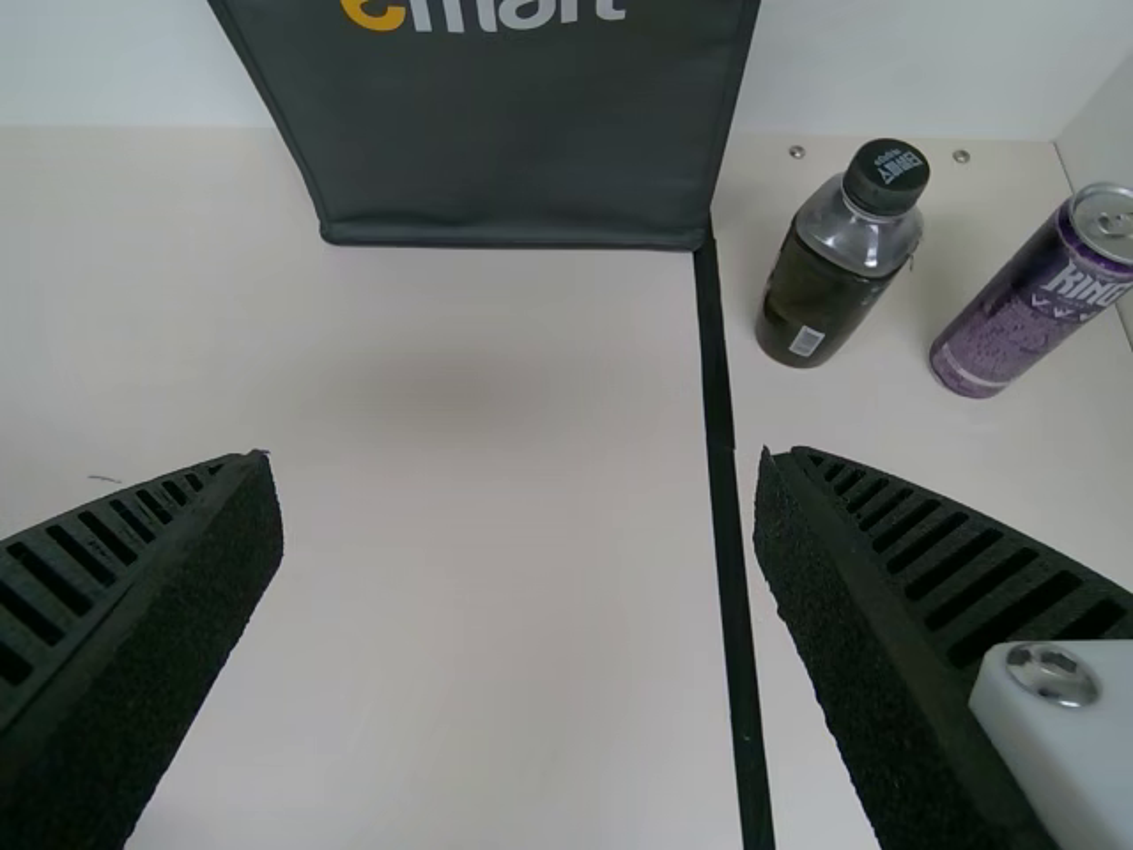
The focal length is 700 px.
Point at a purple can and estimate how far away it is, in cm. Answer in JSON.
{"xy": [1071, 270], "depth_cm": 37.1}
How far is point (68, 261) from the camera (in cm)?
52.8
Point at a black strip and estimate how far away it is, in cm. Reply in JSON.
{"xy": [753, 787], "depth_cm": 38.6}
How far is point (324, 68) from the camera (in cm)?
40.6
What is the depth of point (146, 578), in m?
0.080
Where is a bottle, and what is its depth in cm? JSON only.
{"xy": [859, 229], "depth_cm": 38.1}
